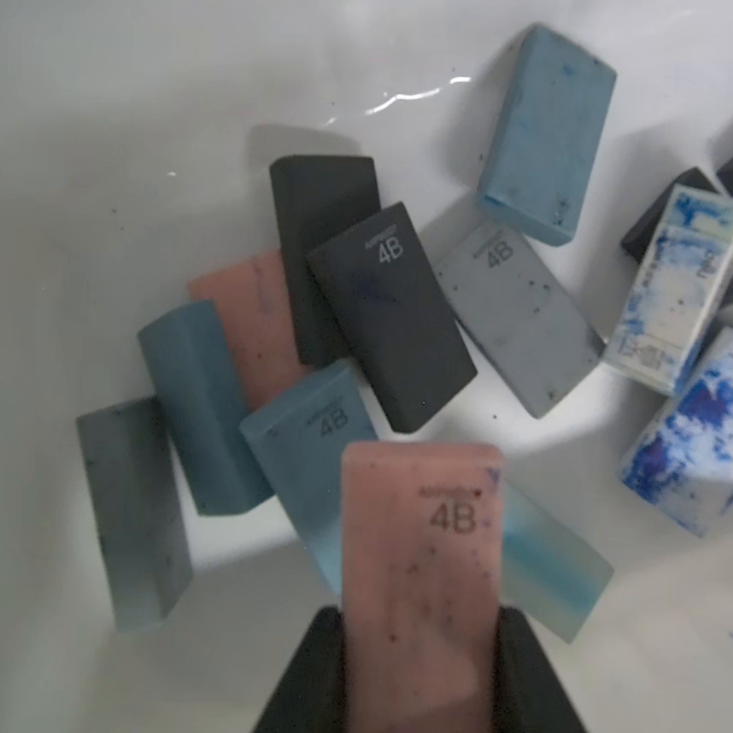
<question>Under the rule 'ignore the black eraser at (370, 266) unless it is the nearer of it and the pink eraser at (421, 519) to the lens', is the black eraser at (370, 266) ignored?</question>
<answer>yes</answer>
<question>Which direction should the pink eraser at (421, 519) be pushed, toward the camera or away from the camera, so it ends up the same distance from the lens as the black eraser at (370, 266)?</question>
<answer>away from the camera</answer>
